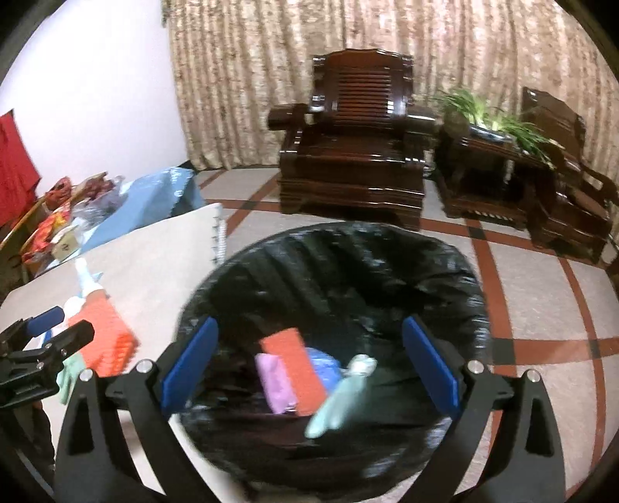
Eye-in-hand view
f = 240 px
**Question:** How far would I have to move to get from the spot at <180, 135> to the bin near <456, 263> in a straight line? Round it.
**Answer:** About 272 cm.

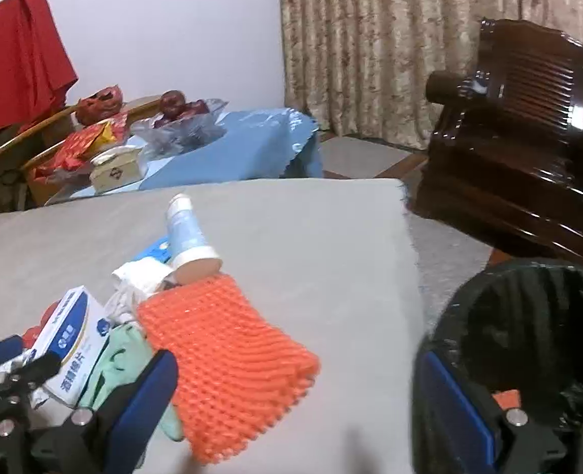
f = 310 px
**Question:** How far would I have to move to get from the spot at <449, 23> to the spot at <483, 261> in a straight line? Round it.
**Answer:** About 145 cm.

